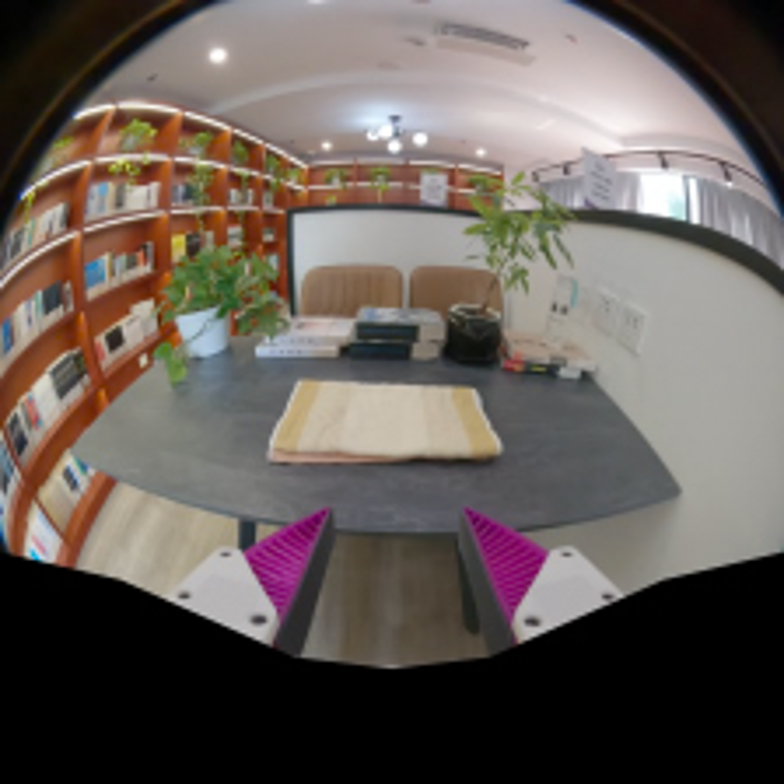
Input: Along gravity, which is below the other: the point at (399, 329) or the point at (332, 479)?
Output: The point at (332, 479)
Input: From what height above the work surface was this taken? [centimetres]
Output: About 29.6 cm
